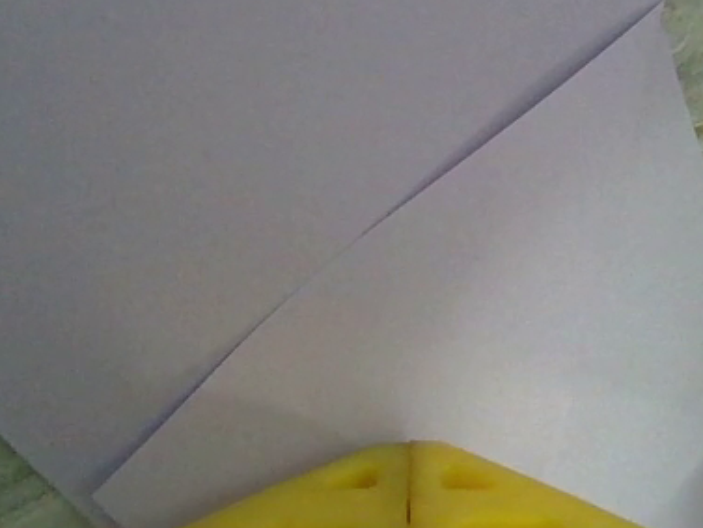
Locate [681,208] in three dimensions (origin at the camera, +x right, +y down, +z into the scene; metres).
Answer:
(0.053, -0.009, 0.115)

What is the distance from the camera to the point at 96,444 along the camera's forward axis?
76 mm

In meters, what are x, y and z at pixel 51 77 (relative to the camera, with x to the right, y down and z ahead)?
(-0.027, -0.017, 0.067)

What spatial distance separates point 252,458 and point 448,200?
3.8cm

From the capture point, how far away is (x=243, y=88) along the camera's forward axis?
0.075m

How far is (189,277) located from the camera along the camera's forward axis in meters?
0.077

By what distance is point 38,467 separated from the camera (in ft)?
0.242

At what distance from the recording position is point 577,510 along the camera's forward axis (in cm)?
7.3

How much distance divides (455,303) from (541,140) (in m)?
0.025

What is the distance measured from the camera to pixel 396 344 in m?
0.092

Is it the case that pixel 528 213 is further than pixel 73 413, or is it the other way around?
pixel 528 213

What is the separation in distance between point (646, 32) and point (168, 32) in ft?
0.230

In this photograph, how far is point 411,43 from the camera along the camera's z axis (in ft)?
0.276

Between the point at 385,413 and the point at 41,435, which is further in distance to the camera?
the point at 385,413

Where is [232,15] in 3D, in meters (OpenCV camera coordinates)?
(-0.012, -0.025, 0.073)

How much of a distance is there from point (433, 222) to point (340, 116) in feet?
0.062

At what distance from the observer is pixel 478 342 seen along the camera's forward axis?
9.9 centimetres

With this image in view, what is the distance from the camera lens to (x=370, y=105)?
0.083 metres

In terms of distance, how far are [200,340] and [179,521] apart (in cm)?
2.0

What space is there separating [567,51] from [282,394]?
0.058 meters

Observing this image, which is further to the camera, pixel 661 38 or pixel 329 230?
pixel 661 38
